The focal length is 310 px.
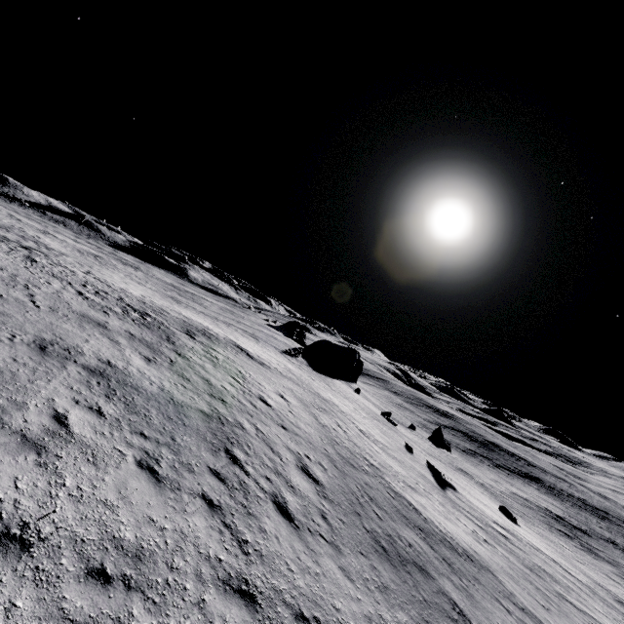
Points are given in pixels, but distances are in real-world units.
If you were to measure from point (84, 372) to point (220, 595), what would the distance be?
24.7 ft

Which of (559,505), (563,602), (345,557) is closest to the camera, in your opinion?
(345,557)

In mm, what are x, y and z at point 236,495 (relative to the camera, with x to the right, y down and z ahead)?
(-2100, 5108, 8672)

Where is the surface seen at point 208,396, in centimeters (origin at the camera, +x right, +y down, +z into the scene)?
(-449, 364, 1348)

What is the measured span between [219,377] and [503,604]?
50.5 feet

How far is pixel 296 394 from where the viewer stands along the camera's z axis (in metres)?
23.1

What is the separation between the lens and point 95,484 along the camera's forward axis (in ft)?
20.9

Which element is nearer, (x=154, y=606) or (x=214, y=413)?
(x=154, y=606)

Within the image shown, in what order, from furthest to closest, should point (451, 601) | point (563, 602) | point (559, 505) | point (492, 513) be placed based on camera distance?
point (559, 505) > point (492, 513) > point (563, 602) > point (451, 601)

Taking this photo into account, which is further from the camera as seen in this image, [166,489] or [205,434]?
[205,434]

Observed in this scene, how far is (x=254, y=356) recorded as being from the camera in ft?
94.8

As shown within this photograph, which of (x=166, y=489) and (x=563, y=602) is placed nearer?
(x=166, y=489)

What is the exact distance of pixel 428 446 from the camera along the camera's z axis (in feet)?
178

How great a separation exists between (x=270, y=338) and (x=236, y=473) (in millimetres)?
46467

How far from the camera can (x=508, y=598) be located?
12.9m

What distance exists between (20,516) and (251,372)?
16.3m

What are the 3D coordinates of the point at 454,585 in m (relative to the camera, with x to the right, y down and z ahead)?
(5.17, 9.90, 11.29)

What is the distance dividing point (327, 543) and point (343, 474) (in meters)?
5.10

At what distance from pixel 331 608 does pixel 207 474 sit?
14.5 ft

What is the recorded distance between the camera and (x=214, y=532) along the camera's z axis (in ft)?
23.4

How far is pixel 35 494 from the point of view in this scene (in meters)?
5.44

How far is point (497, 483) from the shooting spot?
182ft

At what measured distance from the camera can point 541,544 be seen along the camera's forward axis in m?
31.5
